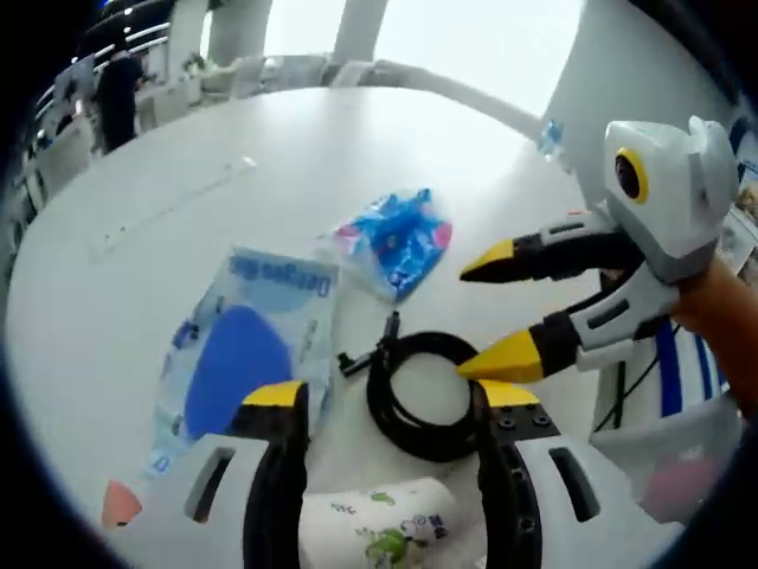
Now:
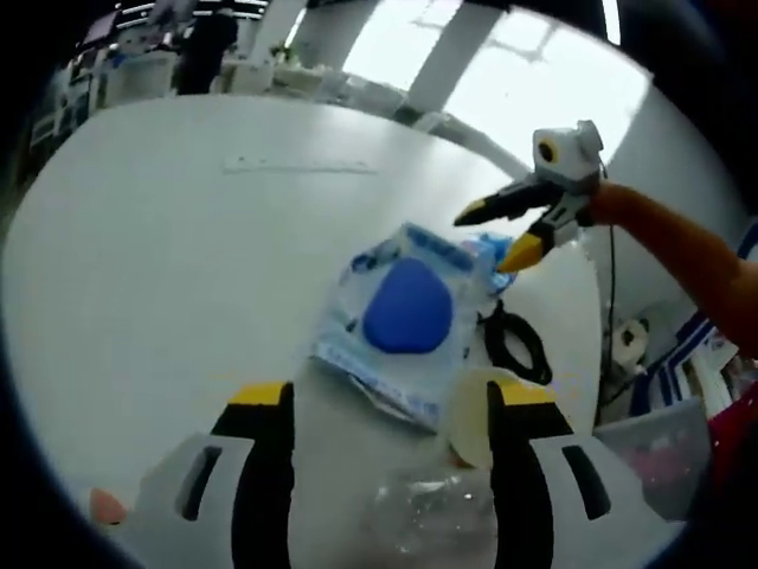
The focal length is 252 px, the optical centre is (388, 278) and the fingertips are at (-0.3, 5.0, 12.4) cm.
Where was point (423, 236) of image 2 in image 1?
[254, 262]
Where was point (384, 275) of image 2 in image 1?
[204, 344]
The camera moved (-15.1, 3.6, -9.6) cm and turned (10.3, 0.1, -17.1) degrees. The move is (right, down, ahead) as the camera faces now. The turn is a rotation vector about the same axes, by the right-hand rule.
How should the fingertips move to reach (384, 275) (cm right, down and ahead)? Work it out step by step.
Same point in image 1: (204, 344)
Lens distortion: too large to triangulate
Depth ≈ 23.8 cm
Right of the camera = (x − centre x) × depth ÷ focal length = (384 − 388) × 23.8 ÷ 252 = -0.4 cm
Down from the camera = (y − centre y) × depth ÷ focal length = (275 − 278) × 23.8 ÷ 252 = -0.3 cm
From the fingertips = (right, down, depth) − fingertips = (-0.4, -0.3, 23.8) − (-0.3, 5.0, 12.4) = (-0.1, -5.3, 11.4) cm
Between the fingers? no
